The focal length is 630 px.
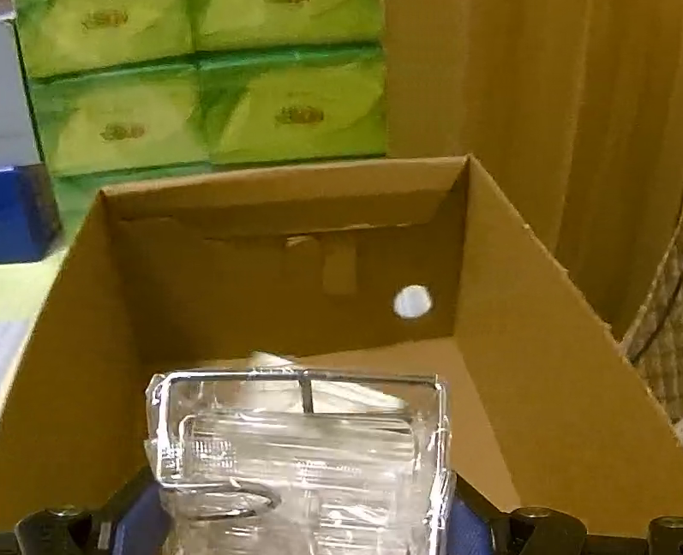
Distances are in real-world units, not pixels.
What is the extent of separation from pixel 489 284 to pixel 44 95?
33.4 cm

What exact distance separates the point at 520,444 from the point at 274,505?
0.707 ft

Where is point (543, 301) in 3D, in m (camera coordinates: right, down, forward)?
(0.087, 0.009, 0.265)

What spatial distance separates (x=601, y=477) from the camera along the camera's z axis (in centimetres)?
21.7

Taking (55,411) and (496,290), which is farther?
(496,290)

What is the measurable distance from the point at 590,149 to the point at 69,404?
0.682m

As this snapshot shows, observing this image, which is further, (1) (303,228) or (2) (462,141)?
(2) (462,141)

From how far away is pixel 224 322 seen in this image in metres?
0.380

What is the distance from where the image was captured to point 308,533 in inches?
4.54

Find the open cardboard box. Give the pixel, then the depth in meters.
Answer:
(542, 268), 0.265 meters

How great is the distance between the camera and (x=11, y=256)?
0.497m

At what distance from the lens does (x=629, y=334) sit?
779mm

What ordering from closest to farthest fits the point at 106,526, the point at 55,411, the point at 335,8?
the point at 106,526 → the point at 55,411 → the point at 335,8

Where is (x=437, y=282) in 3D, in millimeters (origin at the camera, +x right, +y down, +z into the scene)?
(58, 2, 385)

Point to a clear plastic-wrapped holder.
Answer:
[302, 482]

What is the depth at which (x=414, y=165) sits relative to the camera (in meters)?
0.340

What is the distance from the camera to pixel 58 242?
1.724 feet

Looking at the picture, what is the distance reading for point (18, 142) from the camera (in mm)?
448

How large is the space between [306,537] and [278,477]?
0.013m
